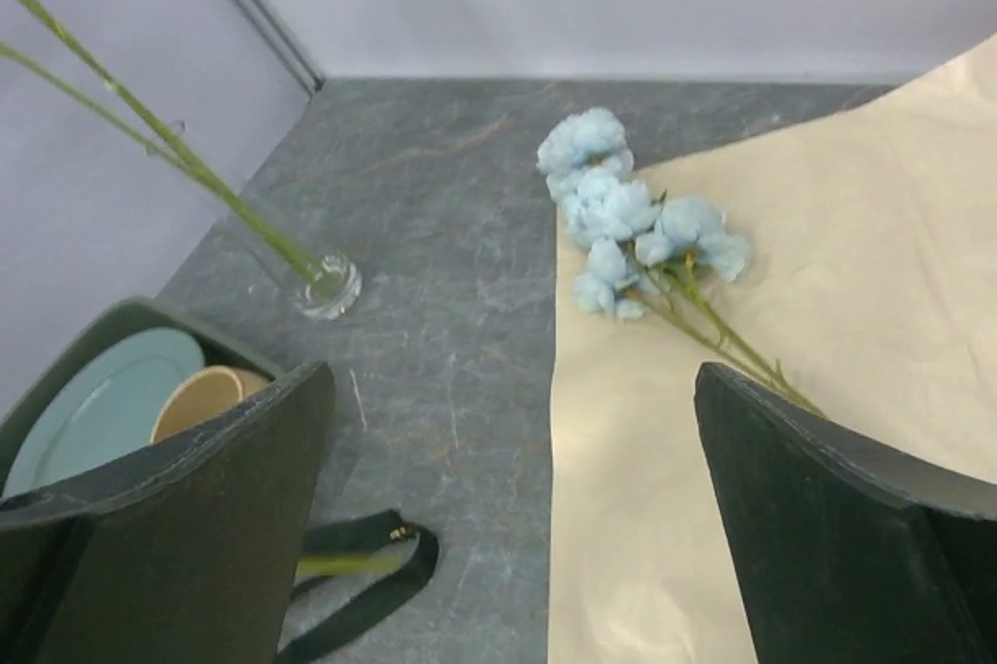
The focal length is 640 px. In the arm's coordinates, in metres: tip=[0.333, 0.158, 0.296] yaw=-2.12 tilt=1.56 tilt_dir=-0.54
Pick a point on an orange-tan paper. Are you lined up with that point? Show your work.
Orange-tan paper: at (894, 217)
Where the gripper would land if lowered straight down: (709, 625)
Error right in the image ~ 0.175 m
Error up in the image ~ 0.239 m
Image right, in the arm's axes = (cos(yaw), sin(yaw)) = (cos(-2.12), sin(-2.12)) = (-0.522, -0.853)
Image up, in the arm's axes = (-sin(yaw), cos(yaw)) = (0.853, -0.522)
Move = error right * image right + error up * image up = 0.175 * (-0.522, -0.853) + 0.239 * (0.853, -0.522) = (0.113, -0.274) m
New position = tip + move = (0.333, 0.158) + (0.113, -0.274) = (0.446, -0.116) m
Length of the move = sqrt(0.113**2 + (-0.274)**2) = 0.296 m
Lined up (within 0.02 m)? 0.296 >= 0.02, so no
